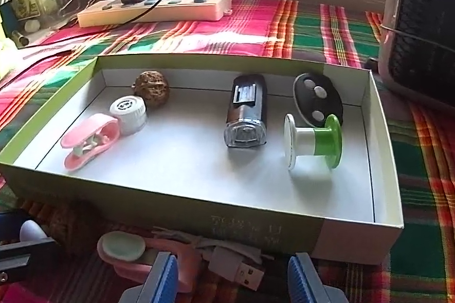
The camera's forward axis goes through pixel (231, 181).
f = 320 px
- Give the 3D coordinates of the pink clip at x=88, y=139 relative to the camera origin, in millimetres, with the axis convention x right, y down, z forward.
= (-98, -29, 203)
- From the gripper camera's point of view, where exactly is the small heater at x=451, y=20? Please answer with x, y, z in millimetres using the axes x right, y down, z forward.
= (170, -124, 176)
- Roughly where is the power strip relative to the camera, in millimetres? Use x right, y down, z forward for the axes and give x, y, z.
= (-25, -239, 386)
